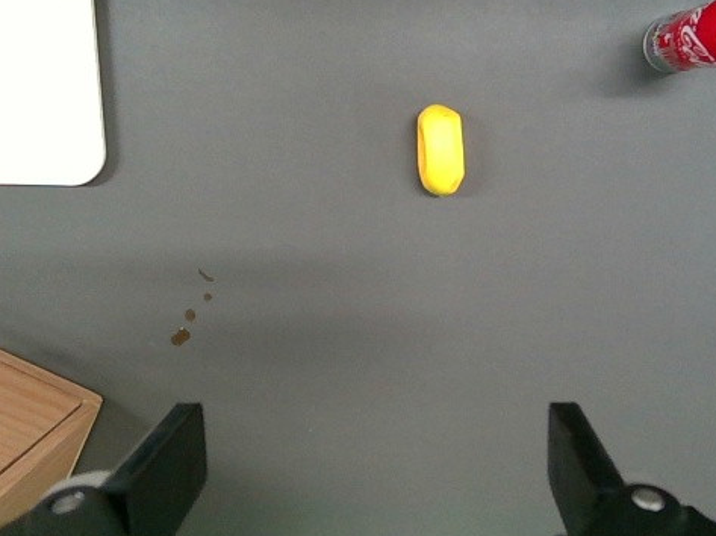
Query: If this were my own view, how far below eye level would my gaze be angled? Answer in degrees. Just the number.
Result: 73
